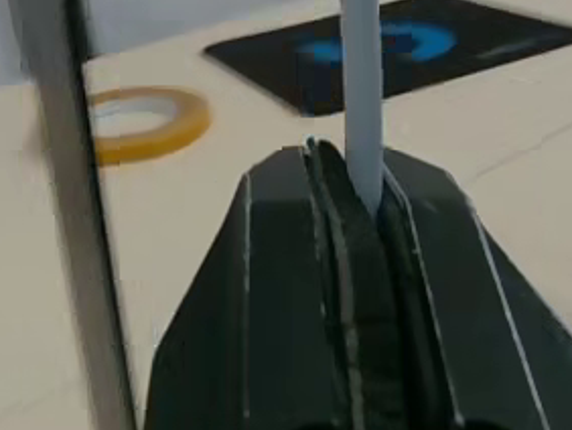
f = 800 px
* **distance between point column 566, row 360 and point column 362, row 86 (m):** 0.03
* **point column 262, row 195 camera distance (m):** 0.07
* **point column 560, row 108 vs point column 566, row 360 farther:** point column 560, row 108
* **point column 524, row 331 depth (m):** 0.06
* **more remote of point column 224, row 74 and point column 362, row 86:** point column 224, row 74
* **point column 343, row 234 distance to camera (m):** 0.07
